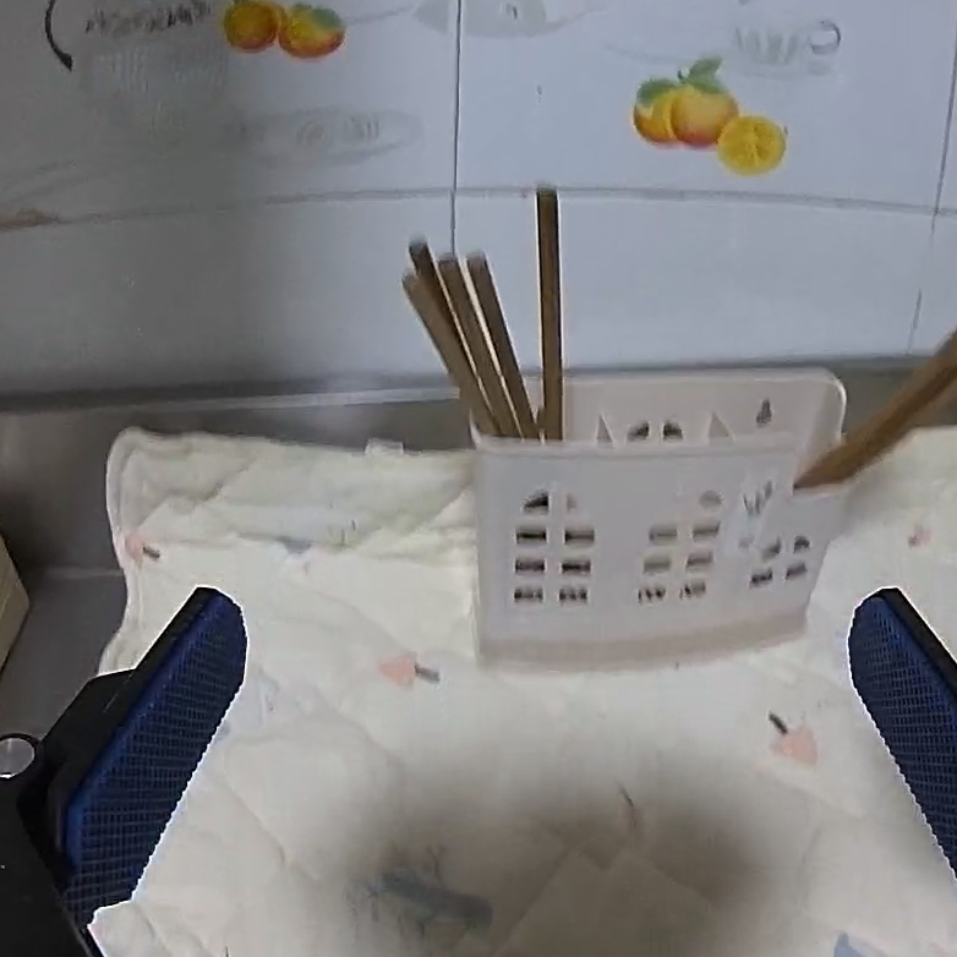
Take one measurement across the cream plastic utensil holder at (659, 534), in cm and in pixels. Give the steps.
True size ≈ 15.2 cm
Edge pixels: (659, 375), (665, 659)
Size in the image = √((665 − 659)² + (659 − 375)²) = 284 px
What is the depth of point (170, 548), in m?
0.396
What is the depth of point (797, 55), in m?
0.404
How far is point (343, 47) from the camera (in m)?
0.356
